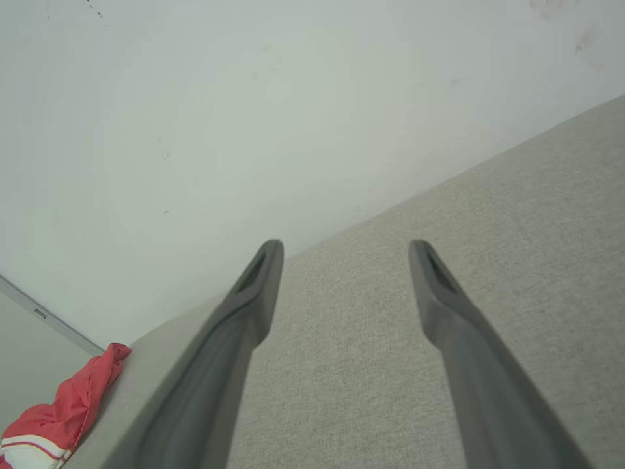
How much farther from the viewer is the surface at (8, 103) than the surface at (472, 398) in inches? Roughly is fine. Answer: 25 inches
closer to camera: the surface at (481, 397) or the surface at (448, 172)? Answer: the surface at (481, 397)
Which is the far one, the surface at (139, 305) or the surface at (373, 86)? Answer: the surface at (139, 305)
I want to know how far the surface at (509, 116) is from the camera. I need it in inches. Roughly is fine. Answer: 21 inches
What distance separates the surface at (509, 116) from the surface at (8, 103) in inches? Roughly is fine. Answer: 39 inches
